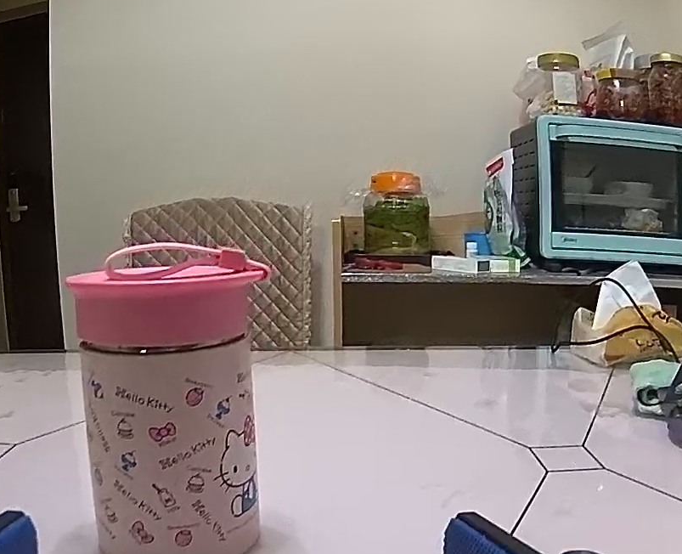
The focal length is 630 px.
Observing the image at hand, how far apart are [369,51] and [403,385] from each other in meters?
1.098

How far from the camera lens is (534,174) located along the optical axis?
1323mm

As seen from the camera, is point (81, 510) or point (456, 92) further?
point (456, 92)

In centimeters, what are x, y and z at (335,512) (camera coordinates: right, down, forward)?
(-0.1, 13.4, 34.7)

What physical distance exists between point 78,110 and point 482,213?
1.062 m

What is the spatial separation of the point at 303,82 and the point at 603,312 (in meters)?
1.020

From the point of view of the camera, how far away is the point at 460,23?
1.479 meters

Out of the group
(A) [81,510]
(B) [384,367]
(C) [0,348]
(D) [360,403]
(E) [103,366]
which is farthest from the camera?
(C) [0,348]

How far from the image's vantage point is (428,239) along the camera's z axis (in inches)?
59.80

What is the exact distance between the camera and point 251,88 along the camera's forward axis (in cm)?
151.4

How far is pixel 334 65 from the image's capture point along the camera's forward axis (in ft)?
4.925

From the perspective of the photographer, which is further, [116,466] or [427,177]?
[427,177]

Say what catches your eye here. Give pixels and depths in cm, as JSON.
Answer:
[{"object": "bottle", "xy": [175, 421], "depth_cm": 26.7}, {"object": "pale tiled table", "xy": [407, 442], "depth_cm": 45.9}, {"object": "turquoise toaster oven", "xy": [623, 191], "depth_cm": 126.9}]

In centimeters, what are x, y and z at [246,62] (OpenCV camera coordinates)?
(-21.8, -54.0, 150.9)

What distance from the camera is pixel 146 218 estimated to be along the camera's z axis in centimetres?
140.6

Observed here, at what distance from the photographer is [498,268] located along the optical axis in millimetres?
1221

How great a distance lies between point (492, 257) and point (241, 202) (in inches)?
22.29

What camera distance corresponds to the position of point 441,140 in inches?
59.19
